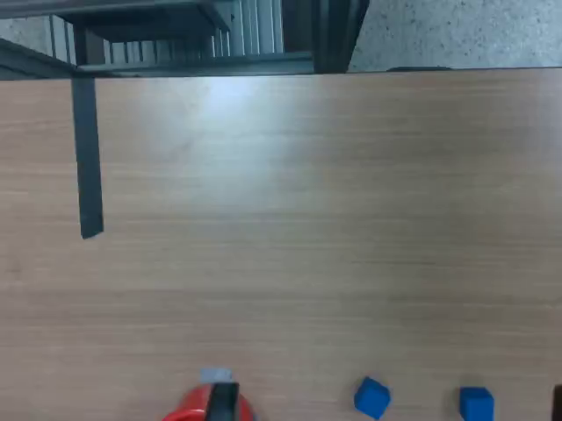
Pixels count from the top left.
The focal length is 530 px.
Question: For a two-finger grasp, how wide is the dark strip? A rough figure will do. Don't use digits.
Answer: one inch

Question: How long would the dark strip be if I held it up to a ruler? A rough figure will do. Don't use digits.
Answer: six inches

